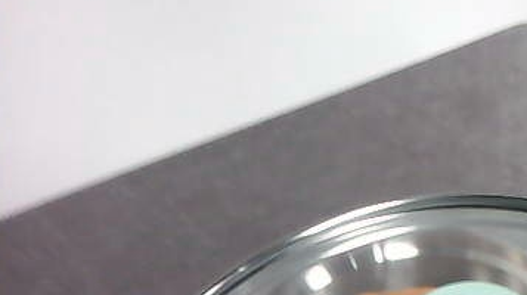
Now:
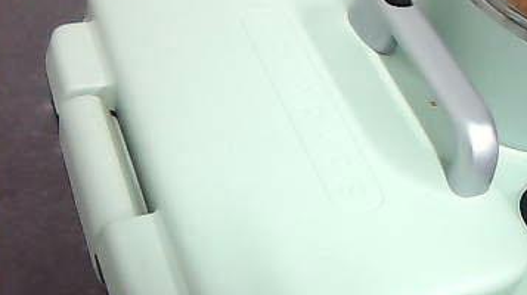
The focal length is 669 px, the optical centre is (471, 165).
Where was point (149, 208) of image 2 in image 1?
out of view
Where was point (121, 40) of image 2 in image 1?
out of view
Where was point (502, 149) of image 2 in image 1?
out of view
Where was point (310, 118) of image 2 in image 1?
out of view
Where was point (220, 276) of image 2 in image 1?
out of view
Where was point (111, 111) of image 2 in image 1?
out of view
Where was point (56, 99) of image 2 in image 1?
out of view
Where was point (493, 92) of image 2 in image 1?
out of view
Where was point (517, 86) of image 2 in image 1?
out of view
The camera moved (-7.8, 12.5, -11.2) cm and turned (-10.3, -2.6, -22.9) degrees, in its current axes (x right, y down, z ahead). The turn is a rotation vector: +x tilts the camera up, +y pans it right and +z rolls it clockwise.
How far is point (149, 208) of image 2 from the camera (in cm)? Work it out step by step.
Same point in image 1: out of view, so can't triangulate
Estimated depth ≈ 30.1 cm
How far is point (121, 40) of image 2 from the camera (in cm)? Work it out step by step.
Same point in image 1: out of view, so can't triangulate
Estimated depth ≈ 34.0 cm
